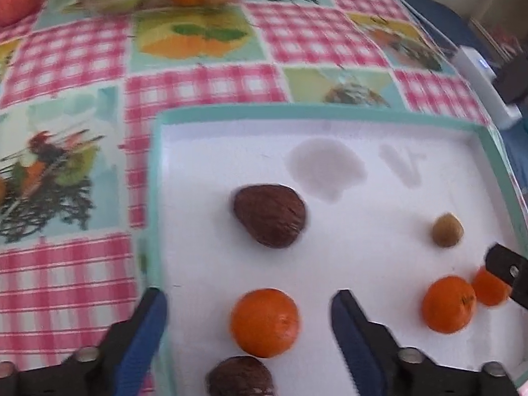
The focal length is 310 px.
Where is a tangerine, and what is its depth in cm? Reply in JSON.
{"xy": [264, 321], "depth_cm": 13.8}
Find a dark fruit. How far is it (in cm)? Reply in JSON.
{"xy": [239, 385], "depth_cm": 12.6}
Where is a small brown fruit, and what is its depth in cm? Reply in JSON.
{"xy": [446, 233], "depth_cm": 18.5}
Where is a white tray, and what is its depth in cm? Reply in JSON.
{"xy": [409, 169], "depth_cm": 22.2}
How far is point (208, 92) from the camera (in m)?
0.220
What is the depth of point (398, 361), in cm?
6.9
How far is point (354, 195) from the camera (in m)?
0.205
